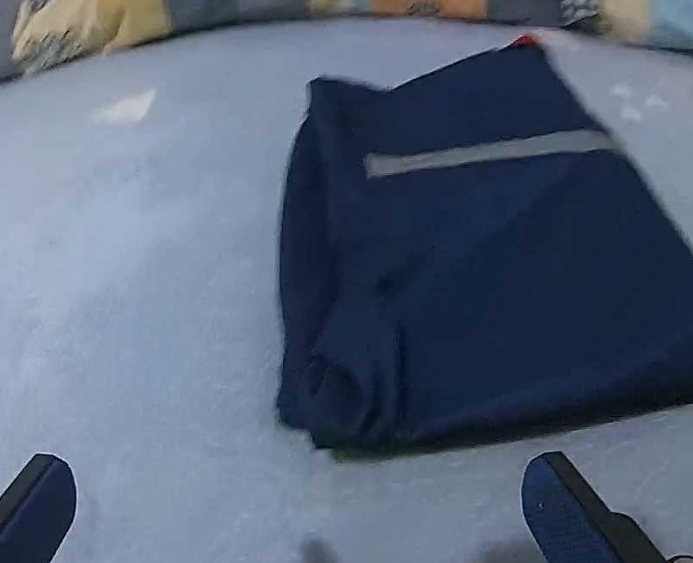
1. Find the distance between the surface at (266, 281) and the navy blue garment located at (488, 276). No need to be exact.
135 millimetres
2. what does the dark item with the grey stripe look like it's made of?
Soft woven fabric
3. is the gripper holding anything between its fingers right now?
No, it's empty
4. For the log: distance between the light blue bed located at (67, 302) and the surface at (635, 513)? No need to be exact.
362 millimetres
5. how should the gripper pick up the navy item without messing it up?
Pinch through all the layers at an edge and lift slowly so it doesn't unfold.
